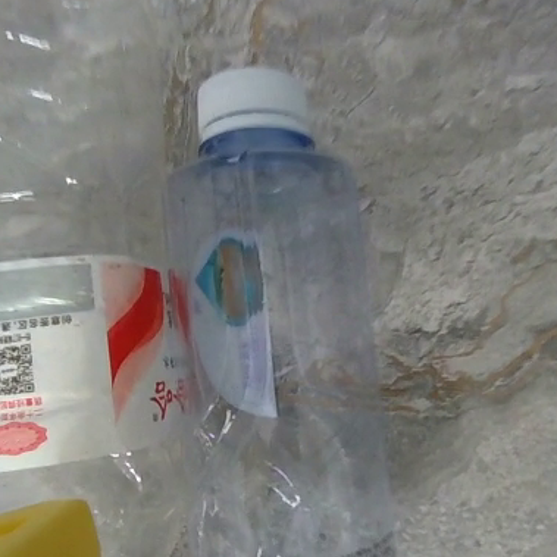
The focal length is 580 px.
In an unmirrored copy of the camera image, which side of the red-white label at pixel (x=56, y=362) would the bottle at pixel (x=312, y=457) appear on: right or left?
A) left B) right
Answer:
B)
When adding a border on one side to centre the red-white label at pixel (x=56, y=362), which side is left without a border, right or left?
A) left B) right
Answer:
B)
